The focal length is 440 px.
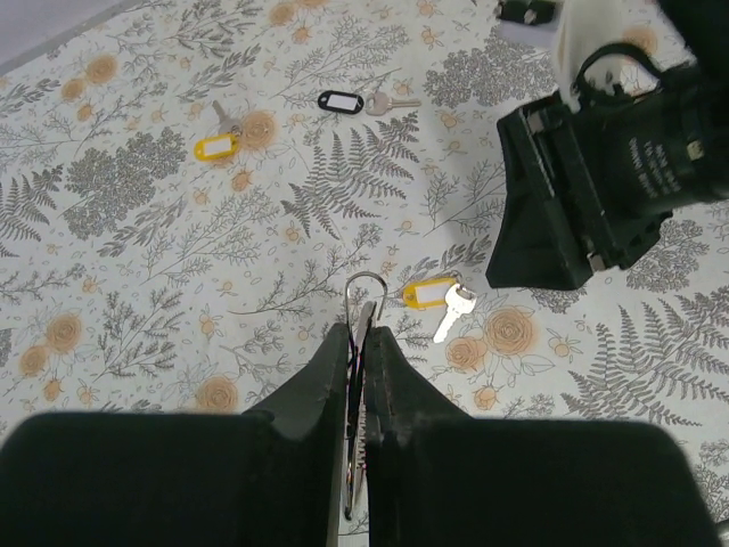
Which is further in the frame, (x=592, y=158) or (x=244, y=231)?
(x=244, y=231)

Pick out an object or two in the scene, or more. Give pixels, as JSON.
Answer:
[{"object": "keyring", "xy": [365, 286]}]

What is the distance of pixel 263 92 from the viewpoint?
459mm

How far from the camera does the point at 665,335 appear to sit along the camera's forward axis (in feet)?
1.128

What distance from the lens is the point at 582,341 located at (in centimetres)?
35.4

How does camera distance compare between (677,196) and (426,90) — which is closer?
(677,196)

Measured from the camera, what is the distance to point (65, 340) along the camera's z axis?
436 millimetres

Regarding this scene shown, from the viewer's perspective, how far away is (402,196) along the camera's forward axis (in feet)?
1.337

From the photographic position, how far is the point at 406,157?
0.415 metres

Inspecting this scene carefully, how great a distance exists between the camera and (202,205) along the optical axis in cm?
44.3

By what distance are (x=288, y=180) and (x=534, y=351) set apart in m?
0.273

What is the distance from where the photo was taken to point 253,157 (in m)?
0.444

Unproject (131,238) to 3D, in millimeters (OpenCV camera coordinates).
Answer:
(-240, -42, 448)

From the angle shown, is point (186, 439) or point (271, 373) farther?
point (271, 373)

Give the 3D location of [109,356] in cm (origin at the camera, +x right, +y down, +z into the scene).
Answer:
(-24.8, 7.4, 42.4)

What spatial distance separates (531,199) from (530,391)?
6.77 inches

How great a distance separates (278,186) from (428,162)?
0.146 m

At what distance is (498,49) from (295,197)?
242 millimetres
